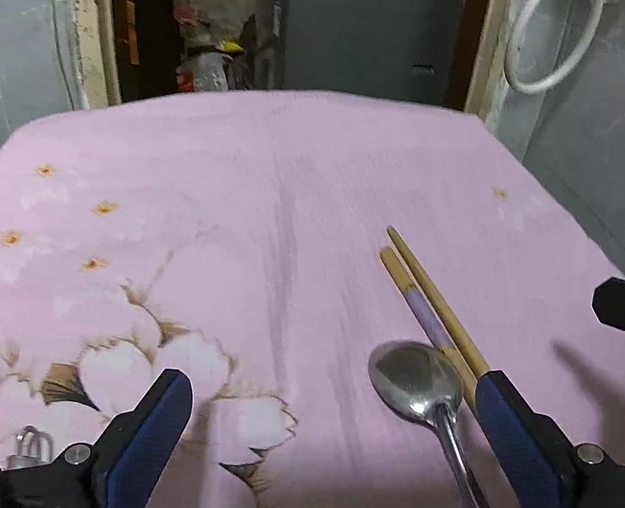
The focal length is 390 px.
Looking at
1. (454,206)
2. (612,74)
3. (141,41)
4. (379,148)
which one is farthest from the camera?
(141,41)

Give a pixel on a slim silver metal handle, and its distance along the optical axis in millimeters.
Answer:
(27, 448), 106 millimeters

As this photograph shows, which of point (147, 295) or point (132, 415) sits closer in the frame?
point (132, 415)

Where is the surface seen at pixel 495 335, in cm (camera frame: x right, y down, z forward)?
(8.6, 3.8, 16.4)

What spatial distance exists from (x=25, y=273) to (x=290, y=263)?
15.0 cm

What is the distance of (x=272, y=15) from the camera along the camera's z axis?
93.3 centimetres

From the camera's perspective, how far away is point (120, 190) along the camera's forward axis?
0.726 feet

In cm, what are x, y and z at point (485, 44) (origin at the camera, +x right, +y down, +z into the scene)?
(32.3, -40.5, 60.1)

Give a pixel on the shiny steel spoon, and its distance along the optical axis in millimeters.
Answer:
(417, 386), 142 millimeters

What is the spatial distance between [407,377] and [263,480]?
0.069 m

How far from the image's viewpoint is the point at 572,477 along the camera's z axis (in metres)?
0.056

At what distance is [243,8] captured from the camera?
4.866 feet

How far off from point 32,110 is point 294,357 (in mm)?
648

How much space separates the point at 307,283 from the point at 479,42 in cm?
69.1

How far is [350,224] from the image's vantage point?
0.702 ft

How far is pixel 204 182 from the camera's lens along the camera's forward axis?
0.231 meters

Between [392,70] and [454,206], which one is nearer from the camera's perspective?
[454,206]

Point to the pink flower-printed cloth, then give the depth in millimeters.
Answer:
[247, 208], 216 millimeters

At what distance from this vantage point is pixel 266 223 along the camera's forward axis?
0.208 m

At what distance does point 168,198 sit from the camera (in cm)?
21.9
